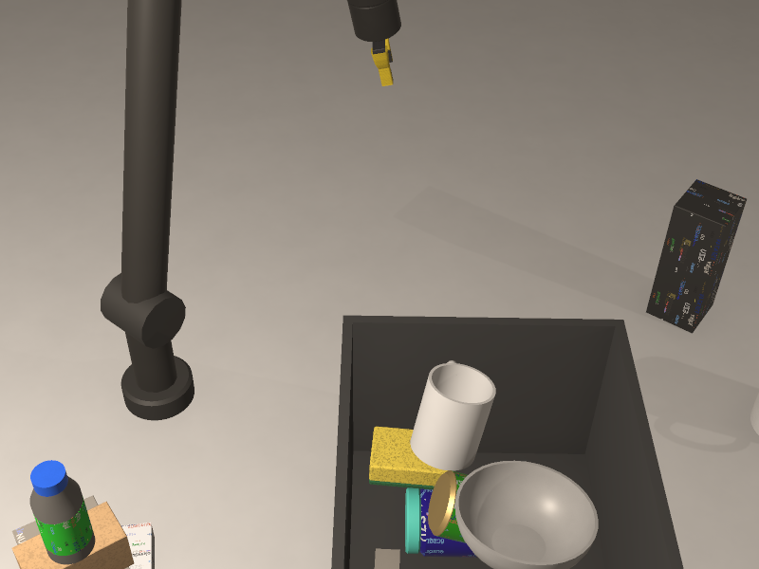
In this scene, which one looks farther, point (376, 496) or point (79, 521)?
point (376, 496)

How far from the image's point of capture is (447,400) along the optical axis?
99.8 centimetres

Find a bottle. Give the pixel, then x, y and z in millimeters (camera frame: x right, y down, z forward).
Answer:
(61, 513), at (-282, 203, 912)

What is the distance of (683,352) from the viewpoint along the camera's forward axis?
4.501 feet

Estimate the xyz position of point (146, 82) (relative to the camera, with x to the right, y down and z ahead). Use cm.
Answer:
(-23.1, -20.0, 102.2)

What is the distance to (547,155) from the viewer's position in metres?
1.702

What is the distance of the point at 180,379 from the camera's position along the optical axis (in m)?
1.276

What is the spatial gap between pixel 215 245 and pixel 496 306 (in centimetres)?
42.4

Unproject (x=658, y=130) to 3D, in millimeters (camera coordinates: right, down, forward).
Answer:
(478, -264, 1760)

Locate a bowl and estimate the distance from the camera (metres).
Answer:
(525, 517), 1.007 metres

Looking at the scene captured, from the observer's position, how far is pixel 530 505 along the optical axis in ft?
3.317

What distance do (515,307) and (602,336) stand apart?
1.090 feet

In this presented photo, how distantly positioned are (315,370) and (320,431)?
10.3 cm

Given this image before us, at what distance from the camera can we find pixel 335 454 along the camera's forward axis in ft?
4.059

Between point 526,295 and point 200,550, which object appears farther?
point 526,295

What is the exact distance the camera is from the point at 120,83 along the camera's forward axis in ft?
6.051

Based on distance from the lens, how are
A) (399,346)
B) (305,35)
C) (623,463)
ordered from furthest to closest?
1. (305,35)
2. (399,346)
3. (623,463)

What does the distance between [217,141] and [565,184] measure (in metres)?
0.577

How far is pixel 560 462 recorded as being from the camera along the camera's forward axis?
123.0 centimetres
